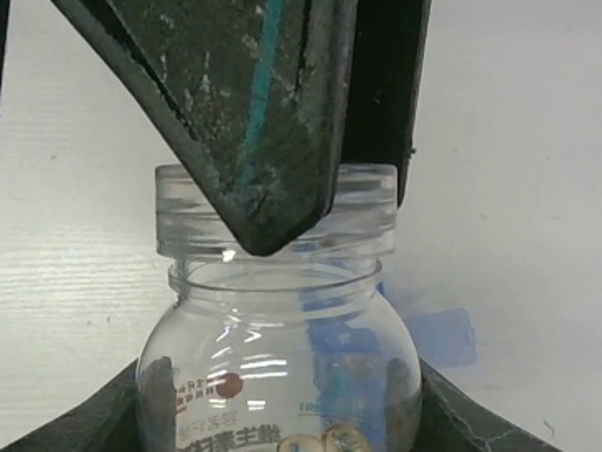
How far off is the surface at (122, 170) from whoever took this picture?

Somewhere near 36.9 centimeters.

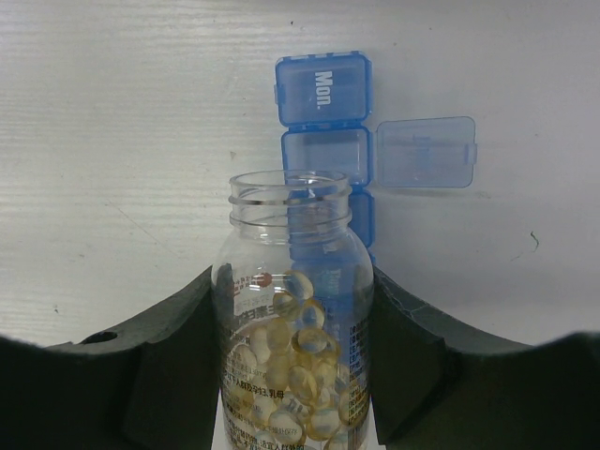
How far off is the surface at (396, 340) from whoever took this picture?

Somewhere near 9.0 centimeters.

